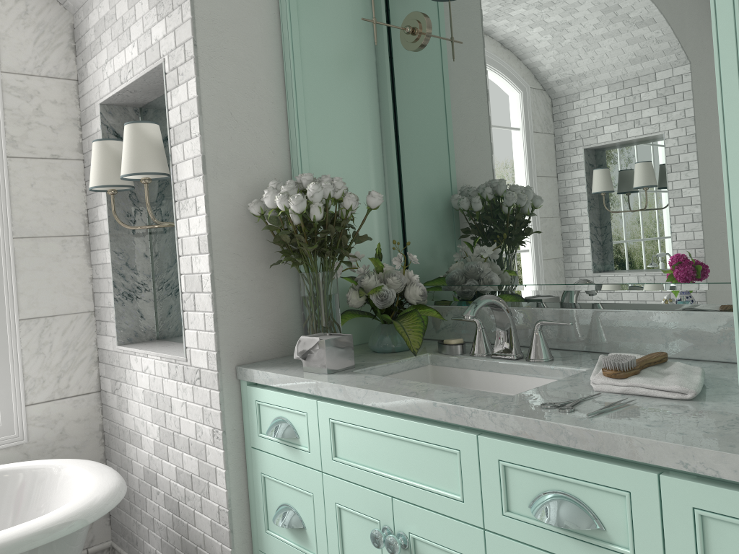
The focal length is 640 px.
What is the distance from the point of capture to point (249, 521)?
7.26 ft

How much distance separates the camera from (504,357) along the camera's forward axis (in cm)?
196

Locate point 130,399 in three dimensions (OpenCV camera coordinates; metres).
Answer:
(-1.04, 0.65, 2.79)

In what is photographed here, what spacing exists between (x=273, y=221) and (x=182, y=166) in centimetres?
43

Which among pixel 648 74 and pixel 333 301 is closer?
pixel 648 74

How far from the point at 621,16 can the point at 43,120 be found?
2.50 m

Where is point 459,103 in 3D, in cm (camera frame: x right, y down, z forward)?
(33, -53, 233)

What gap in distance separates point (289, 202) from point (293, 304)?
0.51 metres

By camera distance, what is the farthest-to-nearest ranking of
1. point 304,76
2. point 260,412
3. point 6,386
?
point 6,386 → point 304,76 → point 260,412

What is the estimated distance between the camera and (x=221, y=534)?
7.23ft

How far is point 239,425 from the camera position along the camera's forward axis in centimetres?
221

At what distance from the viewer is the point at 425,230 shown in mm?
2495

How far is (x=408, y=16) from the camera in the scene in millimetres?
2480

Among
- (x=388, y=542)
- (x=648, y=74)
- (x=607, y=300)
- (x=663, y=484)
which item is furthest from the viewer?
(x=607, y=300)

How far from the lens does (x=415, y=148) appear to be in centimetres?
251

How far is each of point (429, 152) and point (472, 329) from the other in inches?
27.2

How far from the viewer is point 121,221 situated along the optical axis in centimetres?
272

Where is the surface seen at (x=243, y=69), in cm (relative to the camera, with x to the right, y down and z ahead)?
(-45, -65, 229)

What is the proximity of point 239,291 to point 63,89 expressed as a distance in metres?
1.56

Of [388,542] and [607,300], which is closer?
[388,542]

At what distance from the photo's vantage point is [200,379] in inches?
89.3

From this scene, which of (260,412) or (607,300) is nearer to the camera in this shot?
(607,300)

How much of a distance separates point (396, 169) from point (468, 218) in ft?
1.35
